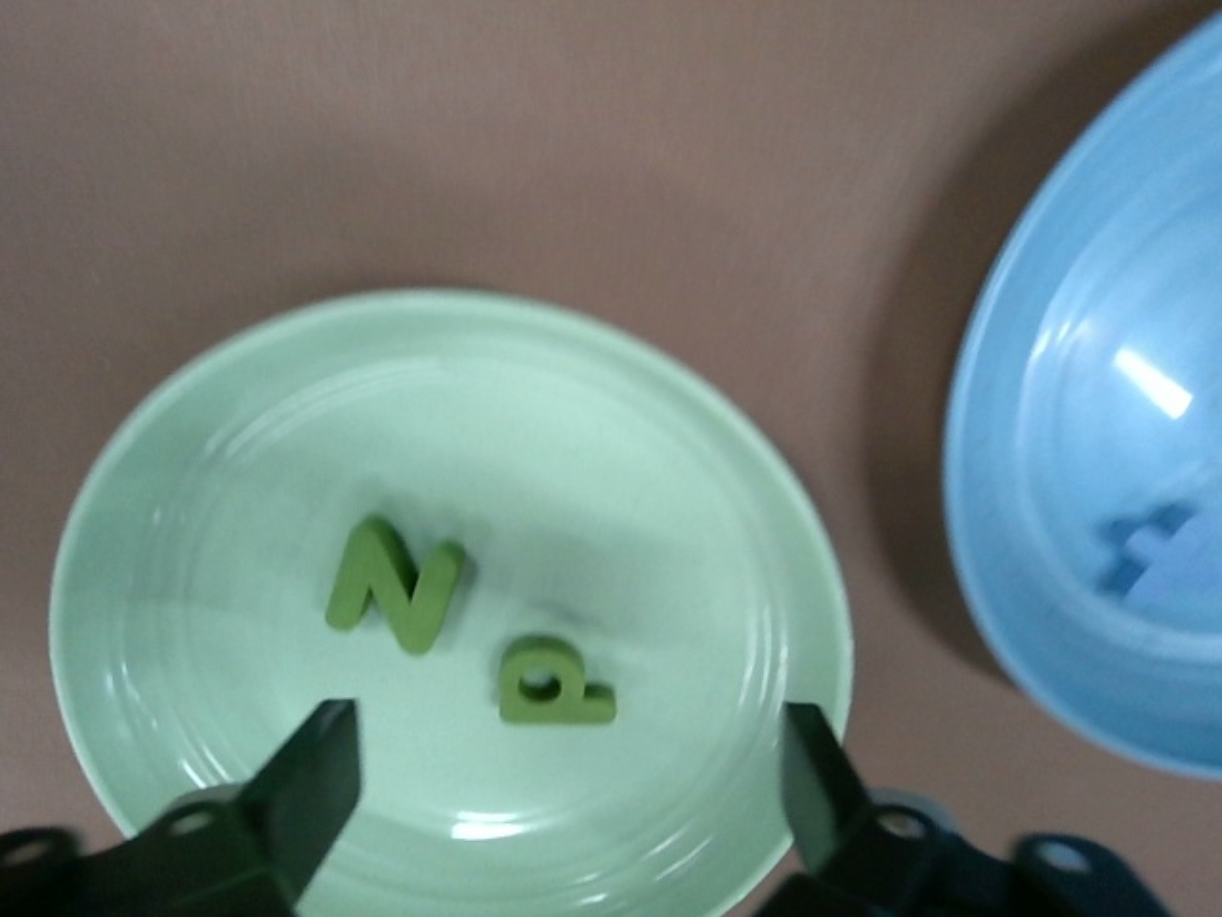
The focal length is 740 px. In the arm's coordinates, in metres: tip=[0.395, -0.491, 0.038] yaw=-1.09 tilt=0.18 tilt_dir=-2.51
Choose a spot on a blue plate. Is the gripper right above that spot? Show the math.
Blue plate: at (1083, 428)
Spot straight below the gripper: (575, 663)
Error right in the picture ≈ 0.133 m
Error up in the picture ≈ 0.062 m
Picture right, in the arm's axes = (cos(yaw), sin(yaw)) = (cos(-1.09), sin(-1.09)) = (0.462, -0.887)
Picture up, in the arm's axes = (-sin(yaw), cos(yaw)) = (0.887, 0.462)
Move = error right · picture right + error up · picture up = 0.133 · (0.462, -0.887) + 0.062 · (0.887, 0.462) = (0.116, -0.089) m
Target = tip + move = (0.395, -0.491) + (0.116, -0.089) = (0.511, -0.580) m
Length of the move = √(0.116² + (-0.089)²) = 0.146 m
Lined up (within 0.02 m)? 0.146 ≥ 0.02, so no
